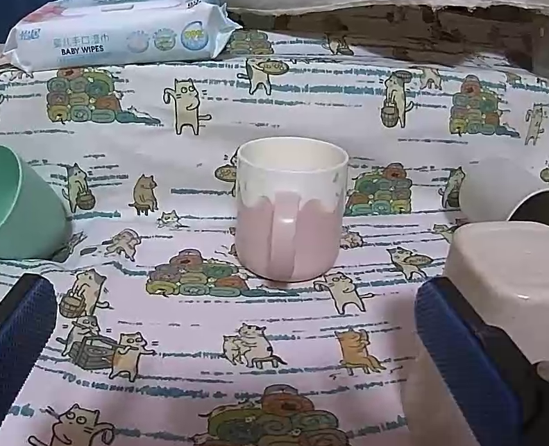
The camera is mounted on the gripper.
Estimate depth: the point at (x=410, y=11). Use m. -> The camera is 0.504 m from the point at (x=410, y=11).
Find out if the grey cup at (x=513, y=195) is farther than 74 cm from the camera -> No.
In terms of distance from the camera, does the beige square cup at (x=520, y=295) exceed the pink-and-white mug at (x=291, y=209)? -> No.
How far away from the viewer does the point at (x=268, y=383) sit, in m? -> It's roughly 0.229 m from the lens.
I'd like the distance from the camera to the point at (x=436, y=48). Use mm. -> That's 476 mm.
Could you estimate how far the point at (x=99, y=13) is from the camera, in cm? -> Close to 31.6 cm.
